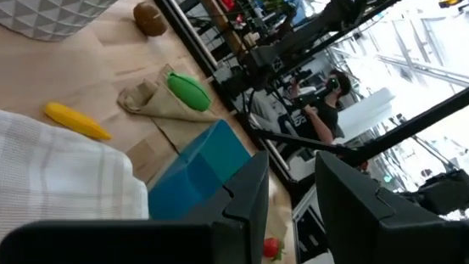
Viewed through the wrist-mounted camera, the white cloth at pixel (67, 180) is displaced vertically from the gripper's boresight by 5.8 cm down.
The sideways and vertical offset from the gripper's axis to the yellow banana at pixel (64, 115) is 20.1 cm left and 2.8 cm down.
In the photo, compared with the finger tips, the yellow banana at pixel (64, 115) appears higher.
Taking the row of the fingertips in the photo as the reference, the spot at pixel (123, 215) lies below it.
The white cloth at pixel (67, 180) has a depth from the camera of 20.4 cm.
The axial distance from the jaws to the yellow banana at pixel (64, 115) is 13.9 cm.
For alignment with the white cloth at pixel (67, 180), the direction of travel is left.
